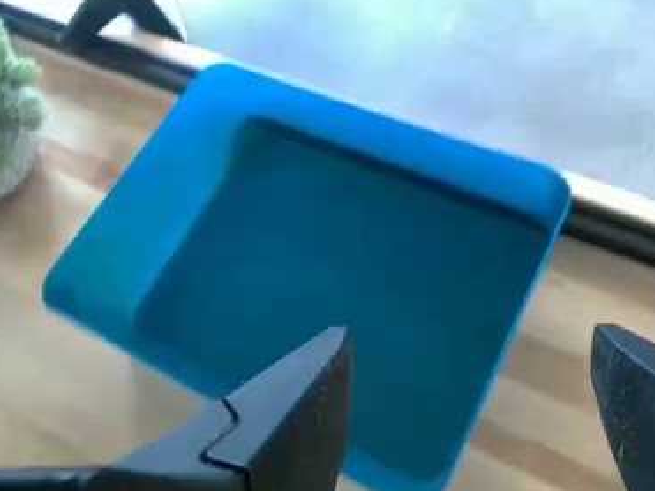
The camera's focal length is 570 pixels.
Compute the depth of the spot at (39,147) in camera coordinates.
The depth of the spot at (39,147) is 48.9 cm.

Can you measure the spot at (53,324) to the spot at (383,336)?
The distance from the spot at (53,324) to the spot at (383,336) is 22.6 cm.

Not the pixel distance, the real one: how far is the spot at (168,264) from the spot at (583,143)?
distance from the spot at (168,264) to the spot at (583,143) is roughly 116.5 cm

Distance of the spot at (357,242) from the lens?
The distance from the camera to the spot at (357,242) comes out to 38.1 cm.

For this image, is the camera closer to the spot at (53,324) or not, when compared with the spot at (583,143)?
Yes

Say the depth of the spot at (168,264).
The picture puts the spot at (168,264) at a depth of 41.2 cm.

